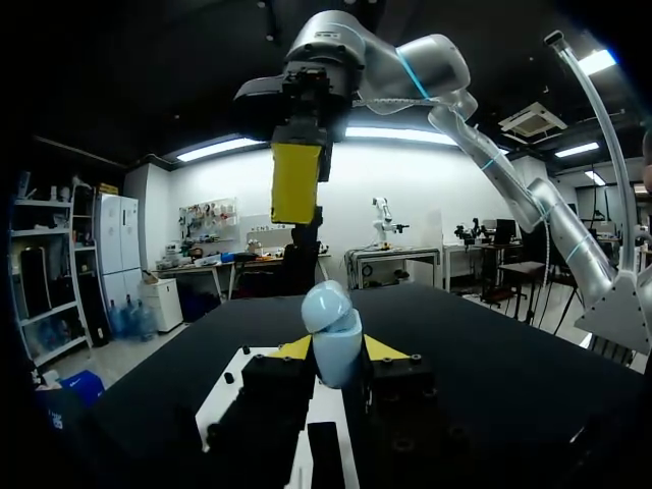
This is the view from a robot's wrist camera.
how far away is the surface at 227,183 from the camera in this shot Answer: Somewhere near 2956 mm.
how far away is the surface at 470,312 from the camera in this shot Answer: Somewhere near 402 mm.
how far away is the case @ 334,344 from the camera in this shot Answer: Somewhere near 86 mm.
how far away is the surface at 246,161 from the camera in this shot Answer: Somewhere near 2972 mm.
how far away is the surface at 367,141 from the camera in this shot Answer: Somewhere near 3079 mm.
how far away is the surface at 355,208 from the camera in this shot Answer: Somewhere near 3076 mm.
